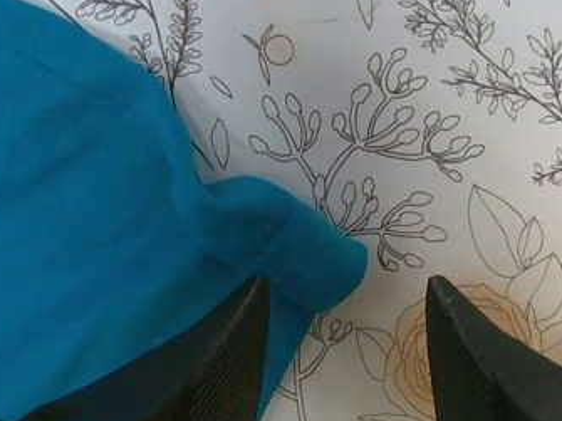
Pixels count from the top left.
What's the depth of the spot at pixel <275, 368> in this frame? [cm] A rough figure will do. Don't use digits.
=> Seventeen centimetres.
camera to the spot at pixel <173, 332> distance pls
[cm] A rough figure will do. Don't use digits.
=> Sixteen centimetres.
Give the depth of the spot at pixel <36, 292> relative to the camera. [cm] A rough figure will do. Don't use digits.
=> Sixteen centimetres.
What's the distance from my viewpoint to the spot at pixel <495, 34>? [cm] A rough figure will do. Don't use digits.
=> Fifteen centimetres.
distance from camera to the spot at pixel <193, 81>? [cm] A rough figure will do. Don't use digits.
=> Fifteen centimetres.
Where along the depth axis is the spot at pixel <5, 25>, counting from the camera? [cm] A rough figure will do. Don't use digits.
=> Fifteen centimetres.
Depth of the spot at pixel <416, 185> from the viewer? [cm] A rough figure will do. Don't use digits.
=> Sixteen centimetres.
